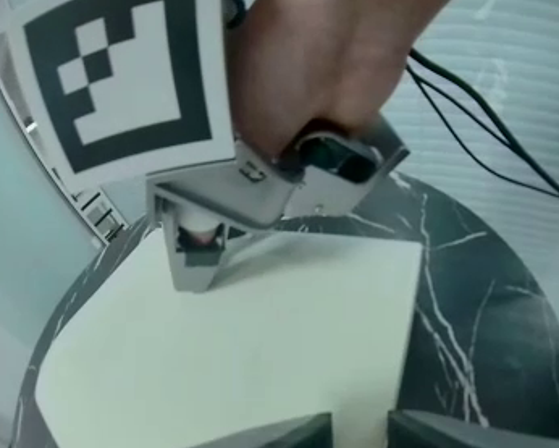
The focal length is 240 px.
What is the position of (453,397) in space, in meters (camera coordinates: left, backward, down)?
(-0.115, -0.109, 0.115)

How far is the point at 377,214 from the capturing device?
28.9cm

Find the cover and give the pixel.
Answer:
(247, 355)

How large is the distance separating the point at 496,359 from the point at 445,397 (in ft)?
0.173

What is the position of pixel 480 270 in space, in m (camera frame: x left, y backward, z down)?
(-0.187, -0.177, 0.035)

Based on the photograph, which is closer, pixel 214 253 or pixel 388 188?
pixel 214 253

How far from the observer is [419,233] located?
24.1cm

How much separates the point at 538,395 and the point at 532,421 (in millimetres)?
21

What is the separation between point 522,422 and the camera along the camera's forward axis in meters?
0.071

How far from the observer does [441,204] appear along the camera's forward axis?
268 millimetres

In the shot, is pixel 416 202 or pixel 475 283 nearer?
pixel 475 283

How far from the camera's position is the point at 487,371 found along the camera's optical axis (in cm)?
11.1

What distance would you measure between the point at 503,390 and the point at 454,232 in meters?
0.175

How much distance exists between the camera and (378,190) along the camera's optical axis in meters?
0.330

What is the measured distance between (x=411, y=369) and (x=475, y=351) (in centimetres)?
5.5

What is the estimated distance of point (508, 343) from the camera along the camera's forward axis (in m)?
0.117

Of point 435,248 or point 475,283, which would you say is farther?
point 435,248

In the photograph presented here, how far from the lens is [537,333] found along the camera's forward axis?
0.110 meters
